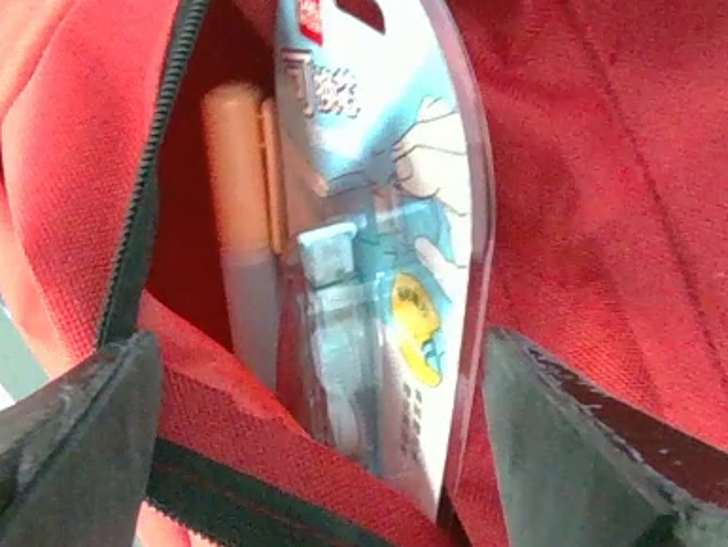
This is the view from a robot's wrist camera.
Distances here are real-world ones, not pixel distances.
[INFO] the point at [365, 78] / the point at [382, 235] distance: 31 millimetres
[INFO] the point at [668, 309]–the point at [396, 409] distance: 59 millimetres
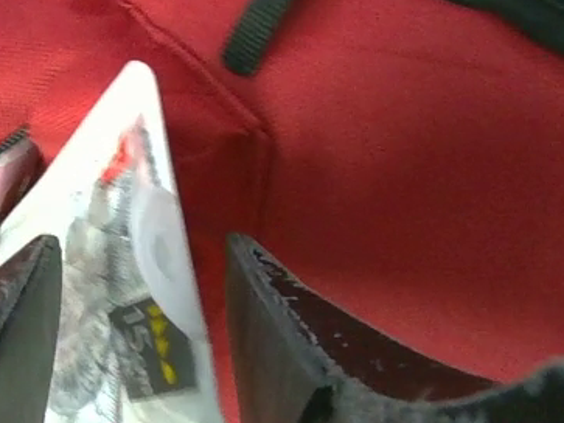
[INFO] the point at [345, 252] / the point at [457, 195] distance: 27 millimetres
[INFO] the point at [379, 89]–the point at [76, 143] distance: 66 millimetres
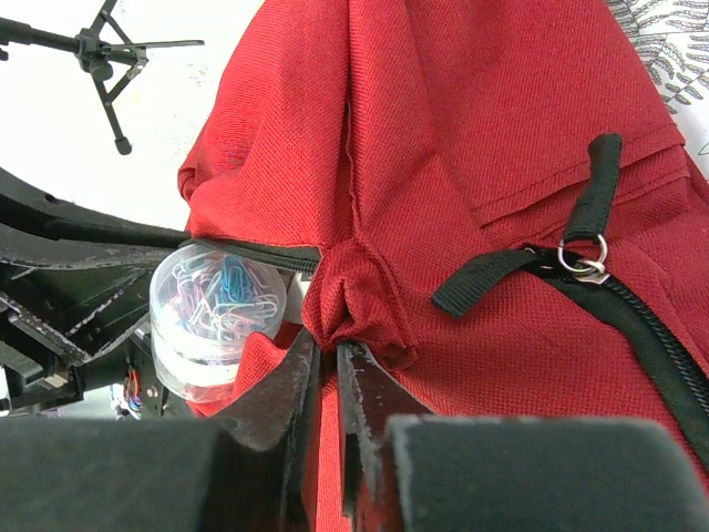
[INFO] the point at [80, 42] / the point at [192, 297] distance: 395 millimetres
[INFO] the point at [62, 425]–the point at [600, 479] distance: 37 millimetres
